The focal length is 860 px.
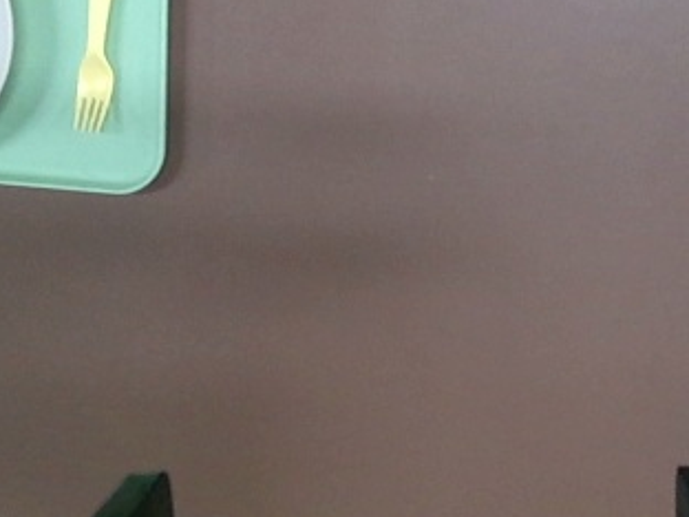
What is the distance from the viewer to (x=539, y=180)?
0.603m

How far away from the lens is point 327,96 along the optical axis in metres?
0.613

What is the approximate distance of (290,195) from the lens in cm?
63.8

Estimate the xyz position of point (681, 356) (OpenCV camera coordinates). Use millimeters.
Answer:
(252, 75, 621)

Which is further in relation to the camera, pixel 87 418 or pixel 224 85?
pixel 87 418

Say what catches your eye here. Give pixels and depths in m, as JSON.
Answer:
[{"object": "light-green tray", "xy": [60, 155], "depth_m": 0.656}, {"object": "pale-yellow fork", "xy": [102, 14], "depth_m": 0.620}]

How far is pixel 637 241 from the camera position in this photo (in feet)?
1.977

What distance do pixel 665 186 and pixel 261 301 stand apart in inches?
12.24

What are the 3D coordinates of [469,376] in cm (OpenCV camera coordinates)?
(9.5, 8.9, 65.4)

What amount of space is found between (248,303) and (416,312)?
0.414 feet

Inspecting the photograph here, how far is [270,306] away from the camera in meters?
0.665

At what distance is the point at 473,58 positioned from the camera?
587 millimetres

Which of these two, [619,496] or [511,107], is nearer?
[511,107]

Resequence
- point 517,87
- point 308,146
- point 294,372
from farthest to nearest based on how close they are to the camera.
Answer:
point 294,372 → point 308,146 → point 517,87

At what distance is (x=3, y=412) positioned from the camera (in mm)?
727

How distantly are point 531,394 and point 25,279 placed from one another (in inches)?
15.41

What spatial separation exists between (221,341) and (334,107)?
0.656 feet

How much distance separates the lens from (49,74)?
0.641 m
